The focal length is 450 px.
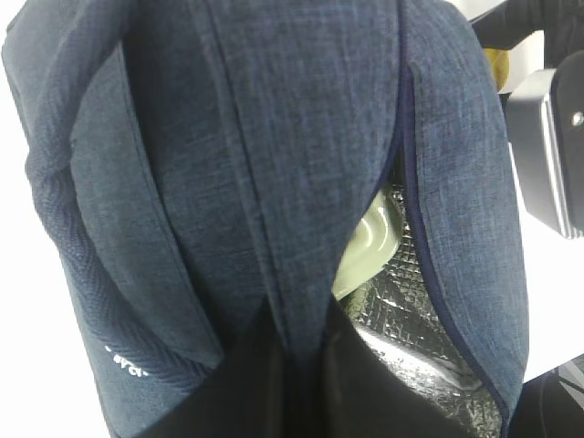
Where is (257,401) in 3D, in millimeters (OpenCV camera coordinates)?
(-5, 31, 70)

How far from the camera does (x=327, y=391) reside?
0.075 m

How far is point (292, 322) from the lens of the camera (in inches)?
3.79

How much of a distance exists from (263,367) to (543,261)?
335 mm

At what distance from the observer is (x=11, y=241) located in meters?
0.287

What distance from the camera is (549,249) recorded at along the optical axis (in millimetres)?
348

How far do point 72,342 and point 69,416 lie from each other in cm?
5.3

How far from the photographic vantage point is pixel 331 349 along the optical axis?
8.7cm

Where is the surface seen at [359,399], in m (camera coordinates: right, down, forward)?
(0.011, 0.031, 0.071)

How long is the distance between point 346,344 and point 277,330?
1.4 cm

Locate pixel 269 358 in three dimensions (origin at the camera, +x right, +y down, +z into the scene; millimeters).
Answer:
(-4, 29, 83)

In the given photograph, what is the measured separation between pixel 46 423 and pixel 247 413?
31.1cm

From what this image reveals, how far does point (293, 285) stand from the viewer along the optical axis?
0.298ft

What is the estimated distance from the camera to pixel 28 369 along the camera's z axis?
299 mm

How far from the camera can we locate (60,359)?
0.990 feet

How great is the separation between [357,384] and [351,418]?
10 mm

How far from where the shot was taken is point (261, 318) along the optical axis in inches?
3.96
